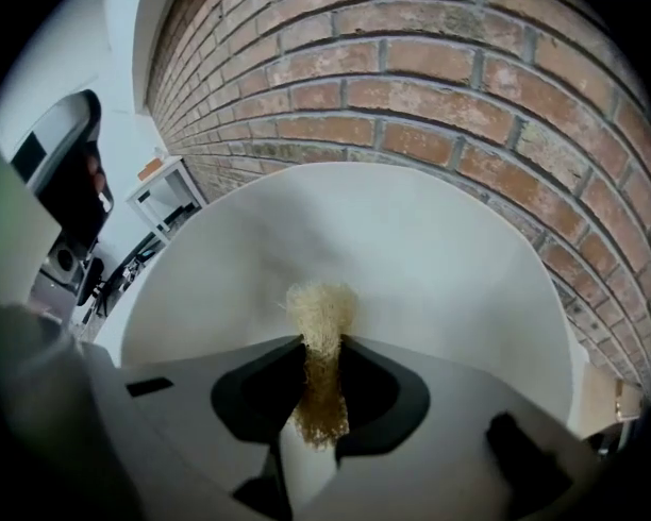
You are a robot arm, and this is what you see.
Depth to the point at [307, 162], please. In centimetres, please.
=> 33.5 centimetres
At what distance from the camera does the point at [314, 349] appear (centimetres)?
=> 10.0 centimetres
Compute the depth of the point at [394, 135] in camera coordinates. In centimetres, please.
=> 19.7 centimetres
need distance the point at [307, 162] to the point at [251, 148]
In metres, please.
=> 0.237 metres
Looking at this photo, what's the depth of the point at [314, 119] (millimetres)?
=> 246 millimetres
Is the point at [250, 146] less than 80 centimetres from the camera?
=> yes
